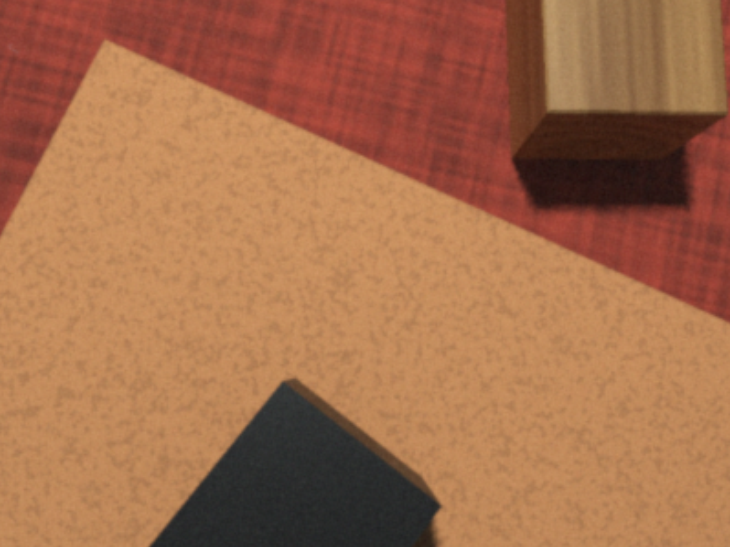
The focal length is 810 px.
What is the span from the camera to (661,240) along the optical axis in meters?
0.234

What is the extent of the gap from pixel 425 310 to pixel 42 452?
91 millimetres

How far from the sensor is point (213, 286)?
0.631 feet

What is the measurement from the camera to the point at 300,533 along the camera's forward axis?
14.7 centimetres

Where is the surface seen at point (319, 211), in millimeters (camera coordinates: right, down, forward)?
(-11, -15, 195)

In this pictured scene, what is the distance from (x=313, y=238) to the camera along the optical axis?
0.194m

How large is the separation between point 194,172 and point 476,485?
0.099 metres

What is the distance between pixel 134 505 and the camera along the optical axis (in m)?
0.186

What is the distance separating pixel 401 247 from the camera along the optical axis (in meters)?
0.194

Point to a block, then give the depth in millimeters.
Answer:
(282, 544), 147 millimeters

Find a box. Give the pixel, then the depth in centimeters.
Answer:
[407,332], 19.2 centimeters

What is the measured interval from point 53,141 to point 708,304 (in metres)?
0.181

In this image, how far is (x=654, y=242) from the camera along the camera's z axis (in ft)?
0.766

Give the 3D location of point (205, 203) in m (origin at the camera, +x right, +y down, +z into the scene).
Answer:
(-0.037, -0.016, 0.195)

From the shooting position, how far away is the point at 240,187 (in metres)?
0.195
